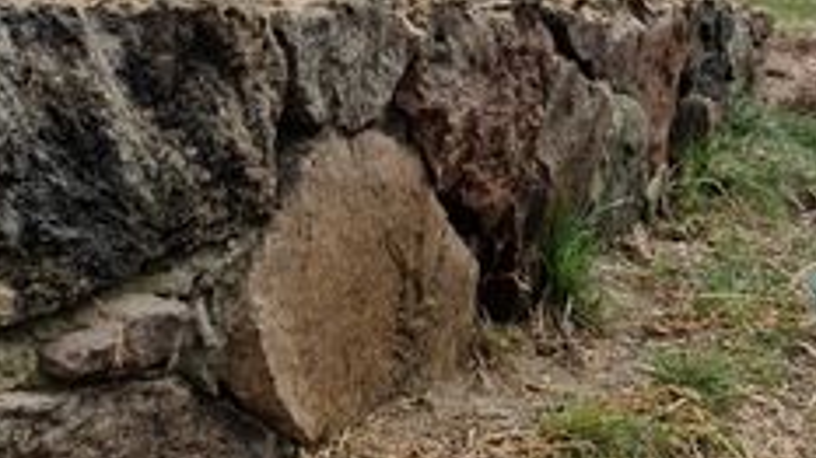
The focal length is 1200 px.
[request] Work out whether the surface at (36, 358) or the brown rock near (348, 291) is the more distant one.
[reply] the brown rock near (348, 291)
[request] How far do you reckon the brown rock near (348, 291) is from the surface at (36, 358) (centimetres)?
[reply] around 38.4 cm
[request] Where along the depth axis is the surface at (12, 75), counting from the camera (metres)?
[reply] around 0.777 m
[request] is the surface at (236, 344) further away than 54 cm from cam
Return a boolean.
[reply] true
